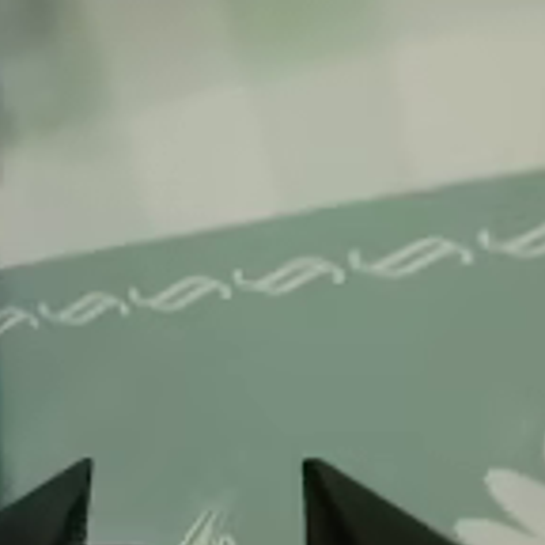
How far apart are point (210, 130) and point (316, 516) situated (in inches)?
5.01

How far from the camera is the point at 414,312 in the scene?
0.850ft

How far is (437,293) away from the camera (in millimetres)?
256

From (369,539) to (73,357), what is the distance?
174mm

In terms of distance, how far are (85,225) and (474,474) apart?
146mm

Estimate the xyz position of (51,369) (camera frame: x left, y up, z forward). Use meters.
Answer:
(0.079, -0.035, 0.304)

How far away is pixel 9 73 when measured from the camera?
0.275 metres

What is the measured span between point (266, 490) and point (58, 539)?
0.144 meters

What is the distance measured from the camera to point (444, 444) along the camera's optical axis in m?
0.268

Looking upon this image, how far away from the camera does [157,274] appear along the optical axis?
281 millimetres

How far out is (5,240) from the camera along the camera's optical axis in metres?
0.294

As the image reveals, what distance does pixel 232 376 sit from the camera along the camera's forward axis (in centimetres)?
28.3

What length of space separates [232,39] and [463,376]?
0.119 m

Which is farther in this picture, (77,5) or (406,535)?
(77,5)

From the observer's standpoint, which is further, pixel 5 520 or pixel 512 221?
pixel 512 221

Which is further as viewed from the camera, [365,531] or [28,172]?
[28,172]

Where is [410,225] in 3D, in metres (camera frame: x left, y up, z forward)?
(-0.039, 0.013, 0.253)

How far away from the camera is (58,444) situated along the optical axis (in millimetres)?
313

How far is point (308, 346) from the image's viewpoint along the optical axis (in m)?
0.272

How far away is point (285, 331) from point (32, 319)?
93 millimetres

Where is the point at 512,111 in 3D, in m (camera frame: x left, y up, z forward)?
(-0.062, 0.042, 0.237)
